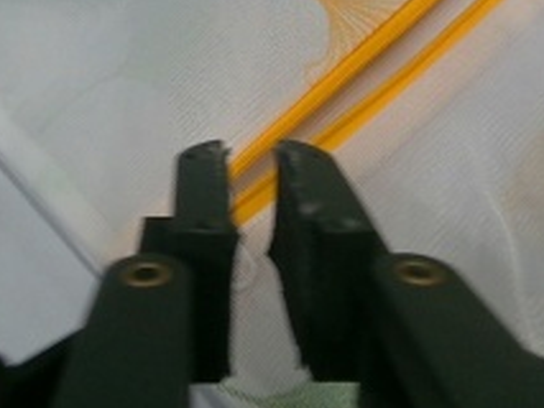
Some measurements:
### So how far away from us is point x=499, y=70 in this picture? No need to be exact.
about 150 millimeters

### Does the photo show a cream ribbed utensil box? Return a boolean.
false

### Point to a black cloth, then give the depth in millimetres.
This photo doesn't show any black cloth.

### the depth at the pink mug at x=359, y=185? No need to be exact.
I don't see any pink mug in this image.

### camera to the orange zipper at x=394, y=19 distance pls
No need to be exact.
about 161 millimeters

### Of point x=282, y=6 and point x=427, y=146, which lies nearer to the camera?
point x=427, y=146

